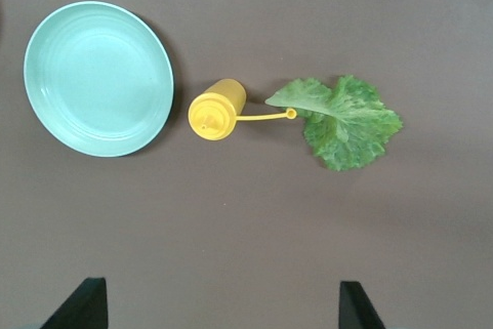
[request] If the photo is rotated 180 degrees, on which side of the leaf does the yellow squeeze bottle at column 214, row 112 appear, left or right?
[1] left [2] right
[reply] 2
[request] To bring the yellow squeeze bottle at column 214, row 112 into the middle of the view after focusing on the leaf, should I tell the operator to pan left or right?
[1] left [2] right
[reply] 1
